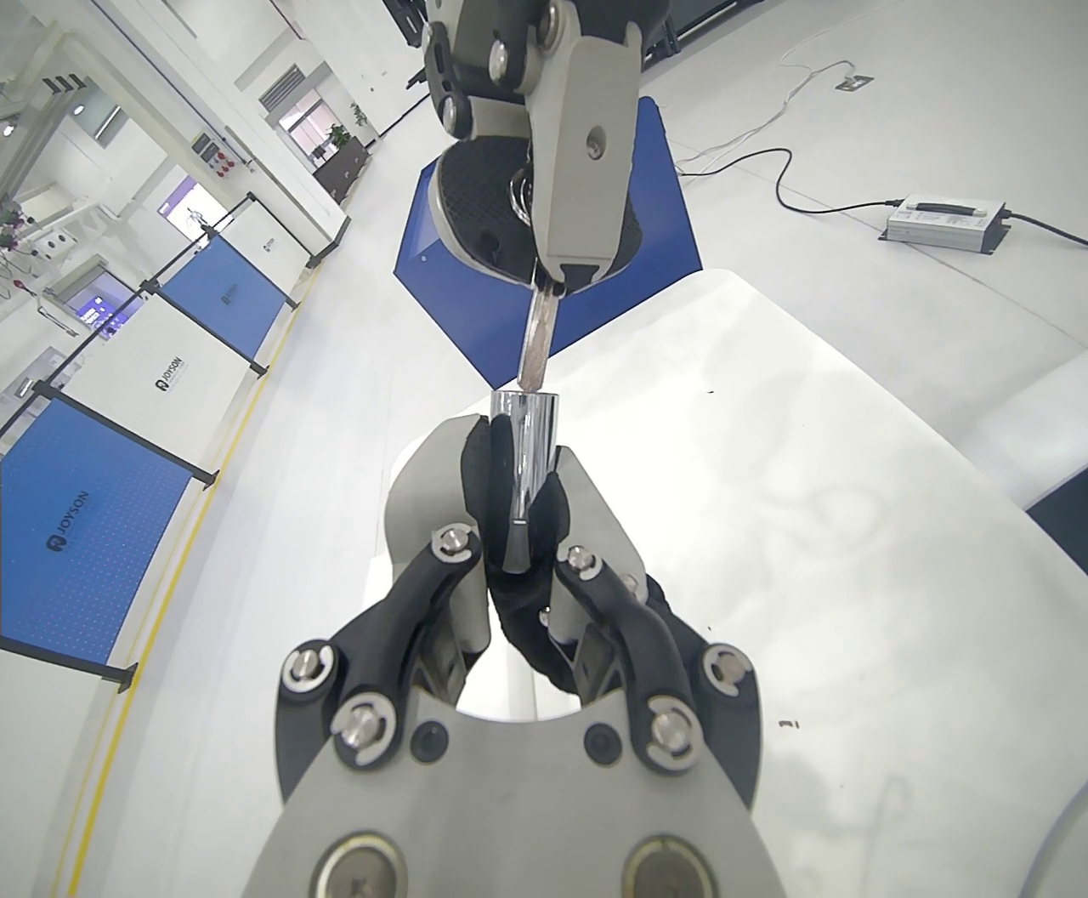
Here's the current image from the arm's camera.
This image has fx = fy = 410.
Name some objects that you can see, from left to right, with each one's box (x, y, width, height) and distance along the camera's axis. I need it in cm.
1. white partition panel: [65, 297, 184, 167]; 304.7 cm
2. blue partition panel: [162, 236, 124, 124]; 393.7 cm
3. white partition panel: [222, 202, 88, 93]; 477.9 cm
4. blue partition panel: [394, 98, 307, 290]; 65.1 cm

